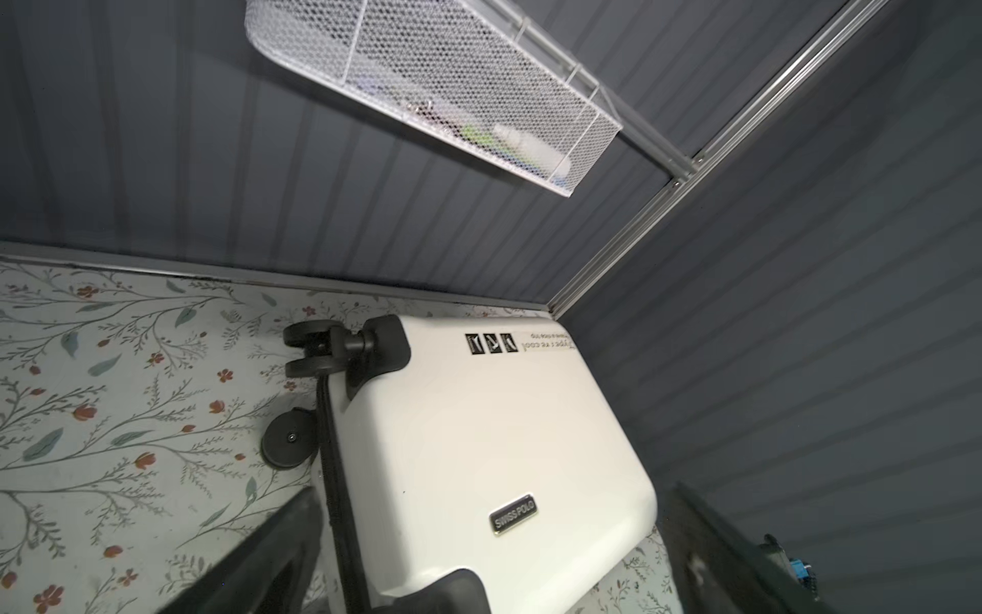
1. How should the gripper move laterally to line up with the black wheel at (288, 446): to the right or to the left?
left
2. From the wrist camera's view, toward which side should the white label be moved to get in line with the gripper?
left
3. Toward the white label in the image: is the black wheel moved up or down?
up
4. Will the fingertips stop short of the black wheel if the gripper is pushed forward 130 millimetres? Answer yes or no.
Yes
